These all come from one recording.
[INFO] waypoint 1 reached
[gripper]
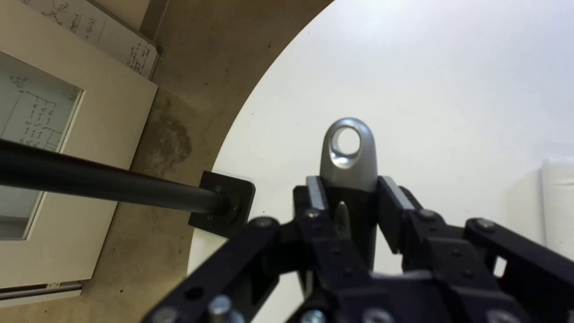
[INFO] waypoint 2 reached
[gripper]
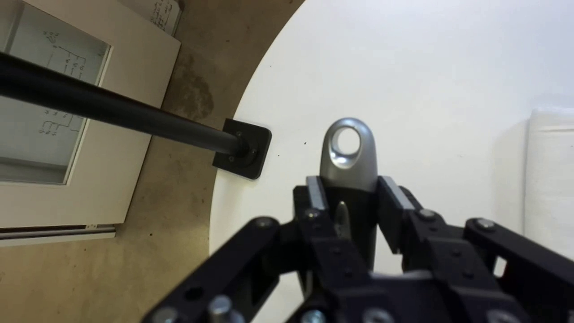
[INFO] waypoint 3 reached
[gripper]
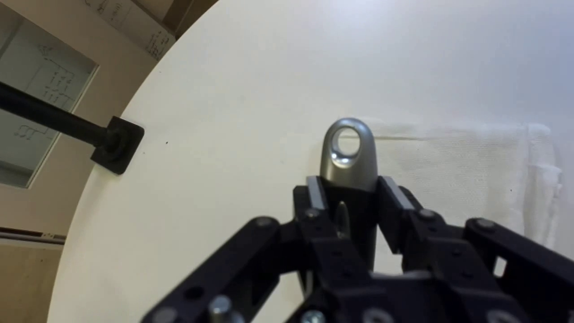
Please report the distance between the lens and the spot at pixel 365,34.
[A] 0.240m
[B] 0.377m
B
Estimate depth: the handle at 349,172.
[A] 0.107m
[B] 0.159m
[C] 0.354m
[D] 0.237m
B
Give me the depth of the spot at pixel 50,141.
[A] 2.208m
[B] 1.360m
B
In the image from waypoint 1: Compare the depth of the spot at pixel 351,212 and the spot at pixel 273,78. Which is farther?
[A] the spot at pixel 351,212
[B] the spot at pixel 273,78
B
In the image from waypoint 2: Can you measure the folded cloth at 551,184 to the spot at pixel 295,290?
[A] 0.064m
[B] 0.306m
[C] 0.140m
B
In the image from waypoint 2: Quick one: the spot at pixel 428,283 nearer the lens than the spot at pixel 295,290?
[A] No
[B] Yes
B
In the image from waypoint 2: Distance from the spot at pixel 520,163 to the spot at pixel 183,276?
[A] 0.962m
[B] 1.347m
B
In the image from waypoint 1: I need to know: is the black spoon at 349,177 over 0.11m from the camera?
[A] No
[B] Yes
B
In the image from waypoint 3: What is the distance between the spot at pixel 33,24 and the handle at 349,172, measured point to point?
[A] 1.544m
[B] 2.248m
A
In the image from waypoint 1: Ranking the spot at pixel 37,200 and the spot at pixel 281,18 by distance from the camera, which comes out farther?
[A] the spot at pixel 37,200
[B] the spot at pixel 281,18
B
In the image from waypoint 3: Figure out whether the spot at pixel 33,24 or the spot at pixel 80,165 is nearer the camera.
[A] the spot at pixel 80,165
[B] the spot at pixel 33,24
B
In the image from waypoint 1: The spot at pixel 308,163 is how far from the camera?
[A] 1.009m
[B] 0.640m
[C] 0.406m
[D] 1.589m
C
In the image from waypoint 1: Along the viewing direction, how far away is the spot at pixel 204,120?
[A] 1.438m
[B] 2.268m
A
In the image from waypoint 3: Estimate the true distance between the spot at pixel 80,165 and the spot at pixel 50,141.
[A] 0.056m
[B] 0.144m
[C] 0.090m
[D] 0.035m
B
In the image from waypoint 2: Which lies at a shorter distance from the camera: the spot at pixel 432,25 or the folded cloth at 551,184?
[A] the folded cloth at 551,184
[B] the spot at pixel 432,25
A
